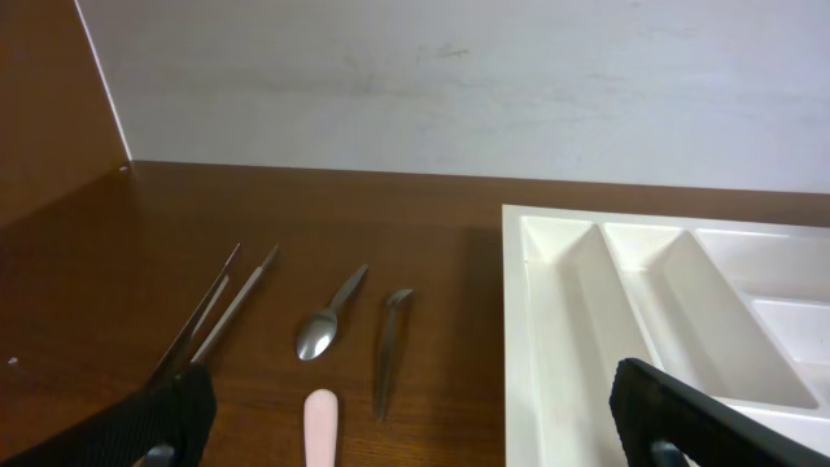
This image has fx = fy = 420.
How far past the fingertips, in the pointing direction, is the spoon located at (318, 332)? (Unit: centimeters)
Around 19.6 cm forward.

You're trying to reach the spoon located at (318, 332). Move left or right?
I'm going with left.

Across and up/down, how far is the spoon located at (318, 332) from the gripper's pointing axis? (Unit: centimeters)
It's 7.8 cm left and 14.6 cm down in the gripper's frame.

